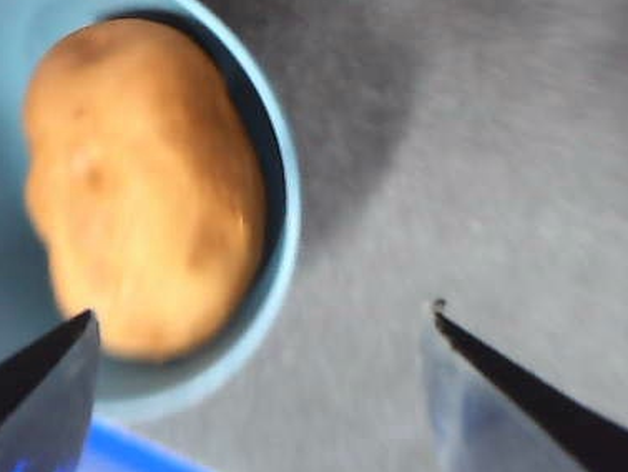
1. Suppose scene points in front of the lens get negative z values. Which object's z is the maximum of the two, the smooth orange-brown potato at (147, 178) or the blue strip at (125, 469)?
The smooth orange-brown potato.
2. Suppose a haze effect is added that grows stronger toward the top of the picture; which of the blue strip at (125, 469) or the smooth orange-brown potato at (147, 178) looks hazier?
The smooth orange-brown potato.
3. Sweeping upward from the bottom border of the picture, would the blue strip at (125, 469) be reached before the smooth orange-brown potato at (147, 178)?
Yes.
